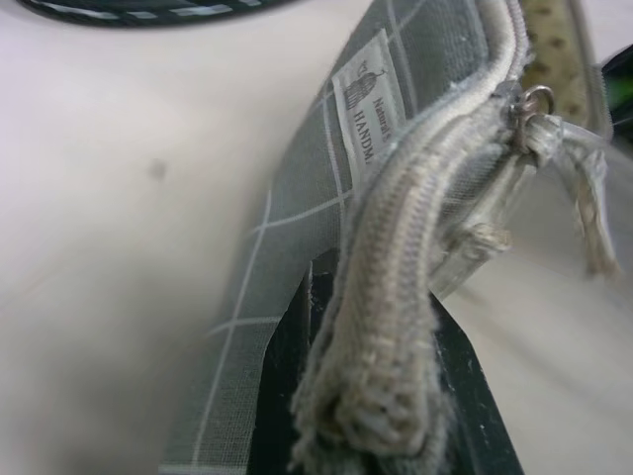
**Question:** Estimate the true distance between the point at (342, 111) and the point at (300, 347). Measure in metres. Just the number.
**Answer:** 0.081

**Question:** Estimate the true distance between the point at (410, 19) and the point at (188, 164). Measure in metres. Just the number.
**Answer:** 0.136

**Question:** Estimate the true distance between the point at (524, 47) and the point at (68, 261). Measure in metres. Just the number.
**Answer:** 0.175

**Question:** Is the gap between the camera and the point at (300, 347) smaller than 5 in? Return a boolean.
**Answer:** True

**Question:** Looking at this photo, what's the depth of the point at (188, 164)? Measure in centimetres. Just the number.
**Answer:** 20.3

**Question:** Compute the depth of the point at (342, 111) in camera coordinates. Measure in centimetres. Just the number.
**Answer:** 12.1

